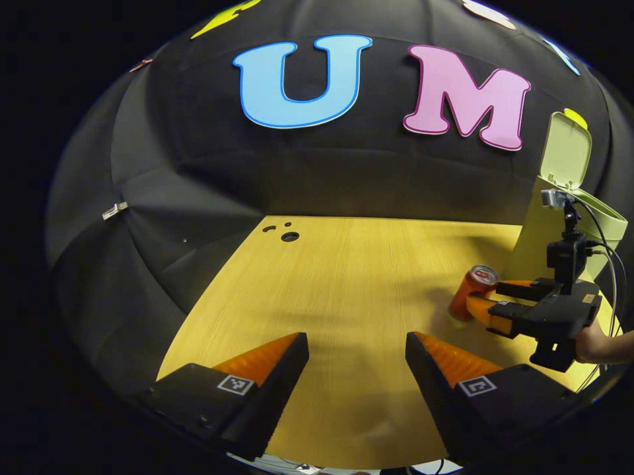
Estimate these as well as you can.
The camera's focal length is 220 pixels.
- Estimate the extra distance from the camera to the spot at (416, 297) compared with the spot at (430, 322). Measure in centimetres. Number only.
= 6.3
- Which is the far one, the spot at (438, 380) or the spot at (351, 377)?
= spot at (351, 377)
- Can you tell how far the spot at (341, 215) is from the camera in centimetres? Number only.
= 66.4
- How far off is the spot at (455, 258) from whoever took this picture in centimetres? Number only.
= 46.3
- I'm wondering how far the spot at (351, 377) is from the spot at (341, 215). Measure in centimetres. Number only.
= 52.3
- Give me the depth of the spot at (485, 303). Measure in centimetres. Number only.
= 20.4
